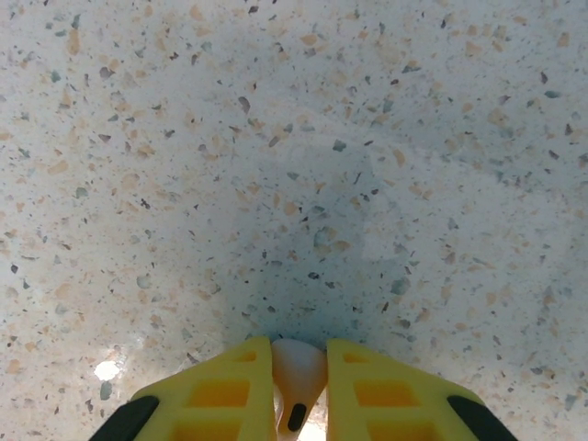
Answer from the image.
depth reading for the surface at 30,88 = 9.1cm
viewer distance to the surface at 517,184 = 8.8cm
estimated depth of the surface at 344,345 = 8.5cm
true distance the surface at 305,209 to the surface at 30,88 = 7.7cm
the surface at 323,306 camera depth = 9.4cm
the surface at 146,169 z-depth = 9.2cm
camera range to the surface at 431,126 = 8.8cm
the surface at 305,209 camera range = 9.1cm
